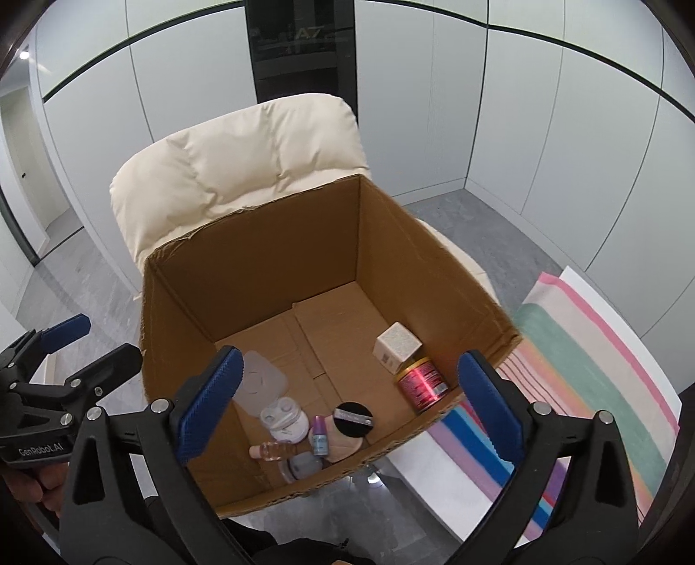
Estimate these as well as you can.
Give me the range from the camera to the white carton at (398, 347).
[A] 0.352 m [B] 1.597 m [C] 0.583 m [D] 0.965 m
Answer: [A]
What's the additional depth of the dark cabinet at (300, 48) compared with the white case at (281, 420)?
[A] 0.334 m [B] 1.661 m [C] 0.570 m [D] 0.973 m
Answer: [A]
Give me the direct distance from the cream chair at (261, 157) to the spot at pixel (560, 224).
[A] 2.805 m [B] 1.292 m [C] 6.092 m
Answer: [B]
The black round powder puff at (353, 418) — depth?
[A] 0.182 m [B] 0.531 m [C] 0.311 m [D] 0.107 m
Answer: [C]
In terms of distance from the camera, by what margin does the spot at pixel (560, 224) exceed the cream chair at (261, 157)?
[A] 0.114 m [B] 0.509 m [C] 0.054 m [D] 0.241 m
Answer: [B]
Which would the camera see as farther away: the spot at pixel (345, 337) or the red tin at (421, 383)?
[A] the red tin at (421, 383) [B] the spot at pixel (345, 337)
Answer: [B]
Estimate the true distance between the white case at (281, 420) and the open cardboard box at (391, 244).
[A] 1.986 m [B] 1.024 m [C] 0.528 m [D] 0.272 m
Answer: [D]
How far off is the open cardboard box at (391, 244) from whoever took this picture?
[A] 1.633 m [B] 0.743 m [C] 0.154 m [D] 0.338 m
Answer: [D]
